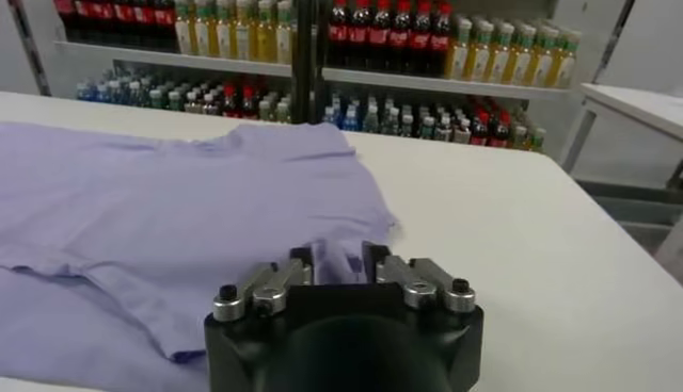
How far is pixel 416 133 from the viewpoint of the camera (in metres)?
1.375

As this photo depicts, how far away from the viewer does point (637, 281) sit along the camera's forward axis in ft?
0.968

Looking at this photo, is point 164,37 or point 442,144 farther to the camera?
point 164,37

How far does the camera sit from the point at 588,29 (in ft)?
3.812

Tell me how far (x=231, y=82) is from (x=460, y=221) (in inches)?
50.57

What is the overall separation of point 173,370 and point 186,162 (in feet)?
0.879

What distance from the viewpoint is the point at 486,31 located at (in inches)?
46.51

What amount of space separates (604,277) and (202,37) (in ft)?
4.449

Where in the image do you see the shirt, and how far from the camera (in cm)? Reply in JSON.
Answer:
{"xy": [160, 214], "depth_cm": 31.9}

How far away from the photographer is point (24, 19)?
1183mm

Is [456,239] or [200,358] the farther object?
[456,239]

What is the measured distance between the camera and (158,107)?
136.7 cm

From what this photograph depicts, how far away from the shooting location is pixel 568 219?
0.371 metres

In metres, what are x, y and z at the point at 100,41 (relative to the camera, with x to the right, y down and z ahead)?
(-0.891, -0.580, 1.277)

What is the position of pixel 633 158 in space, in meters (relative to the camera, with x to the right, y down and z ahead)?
(1.603, -0.234, 1.951)

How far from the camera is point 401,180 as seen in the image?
0.416 metres

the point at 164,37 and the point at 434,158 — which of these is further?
the point at 164,37

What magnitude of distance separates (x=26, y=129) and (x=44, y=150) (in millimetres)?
79
